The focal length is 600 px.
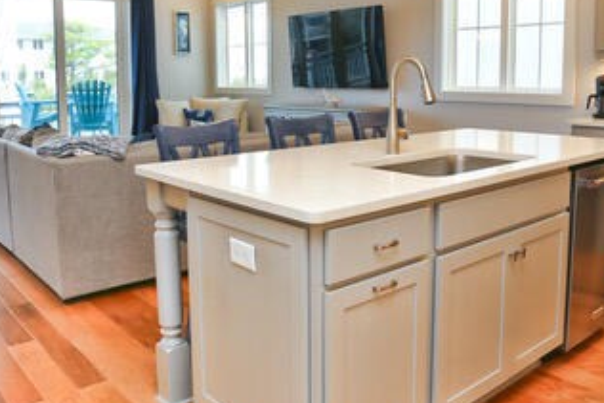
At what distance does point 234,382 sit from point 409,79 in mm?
4089

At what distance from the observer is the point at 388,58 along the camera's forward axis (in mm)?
5626

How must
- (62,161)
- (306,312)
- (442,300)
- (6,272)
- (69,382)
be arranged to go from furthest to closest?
(6,272) > (62,161) > (69,382) > (442,300) > (306,312)

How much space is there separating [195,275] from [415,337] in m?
0.72

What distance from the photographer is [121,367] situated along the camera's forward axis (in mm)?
2625

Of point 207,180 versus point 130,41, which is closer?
point 207,180

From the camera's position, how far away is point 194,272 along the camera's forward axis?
2.02 meters

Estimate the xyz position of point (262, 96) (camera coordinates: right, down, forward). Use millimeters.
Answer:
(-481, -1296, 7218)

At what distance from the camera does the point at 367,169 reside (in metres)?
2.17

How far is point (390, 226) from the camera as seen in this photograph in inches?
68.0

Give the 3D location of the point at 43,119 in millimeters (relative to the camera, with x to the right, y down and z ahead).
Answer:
(-2968, -954, 6772)

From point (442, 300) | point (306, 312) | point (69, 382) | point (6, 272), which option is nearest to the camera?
point (306, 312)

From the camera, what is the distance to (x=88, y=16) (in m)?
6.95

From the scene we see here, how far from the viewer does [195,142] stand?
9.11ft

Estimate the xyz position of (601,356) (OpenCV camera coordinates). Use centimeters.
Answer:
(129, 66, 271)

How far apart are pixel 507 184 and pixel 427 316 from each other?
57cm

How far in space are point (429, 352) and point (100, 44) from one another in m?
6.34

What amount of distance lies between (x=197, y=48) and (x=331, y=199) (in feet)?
21.9

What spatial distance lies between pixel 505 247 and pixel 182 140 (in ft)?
4.79

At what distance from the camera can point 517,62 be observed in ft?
15.5

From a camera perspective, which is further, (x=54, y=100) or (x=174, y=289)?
(x=54, y=100)

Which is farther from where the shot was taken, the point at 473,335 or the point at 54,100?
the point at 54,100

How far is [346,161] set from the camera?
2.33 m
